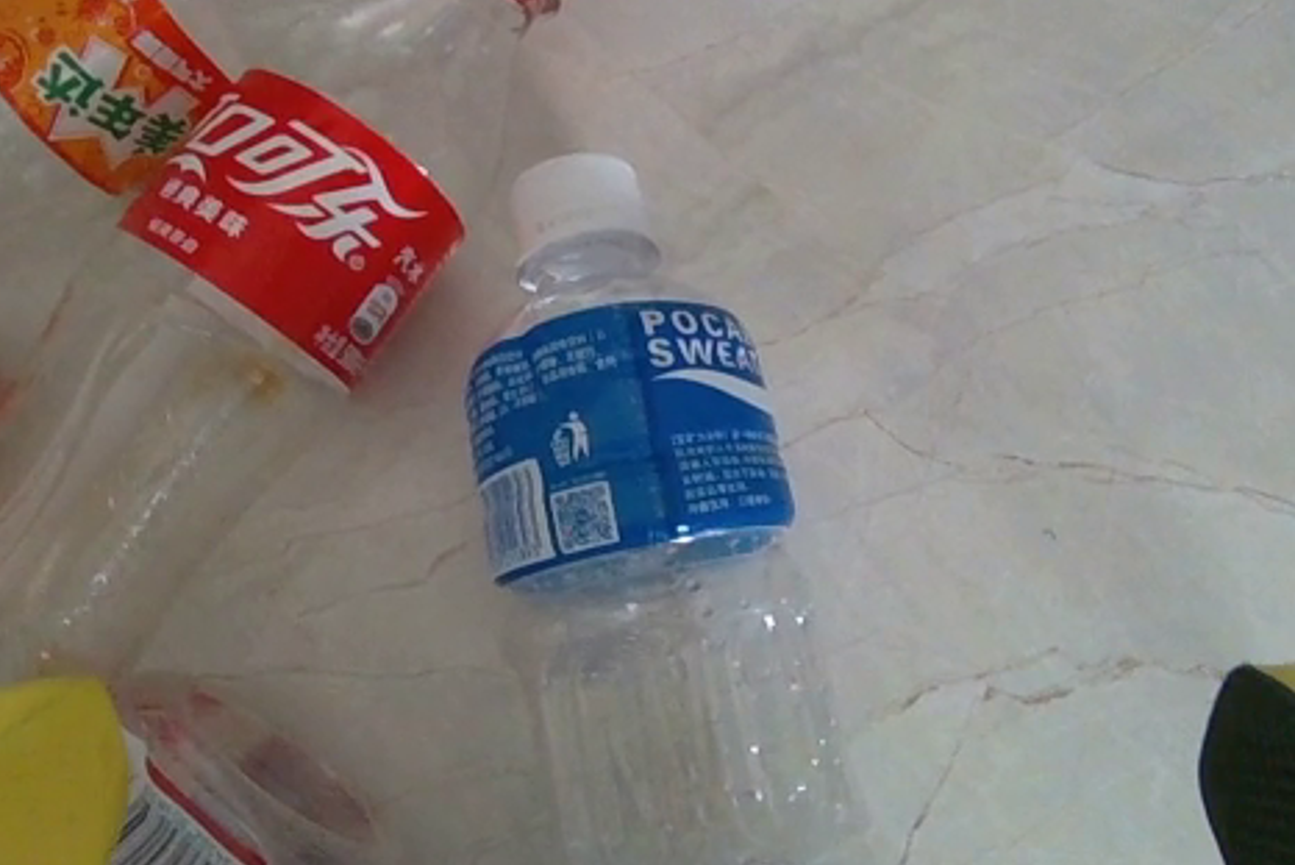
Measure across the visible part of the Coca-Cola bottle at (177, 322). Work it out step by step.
Real span: about 6.4 cm
Edges: (98, 257), (310, 432)
Apparent span = sqrt((310 - 98)^2 + (432 - 257)^2) = 275 px
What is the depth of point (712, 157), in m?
0.29
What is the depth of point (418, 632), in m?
0.25
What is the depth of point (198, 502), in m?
0.26
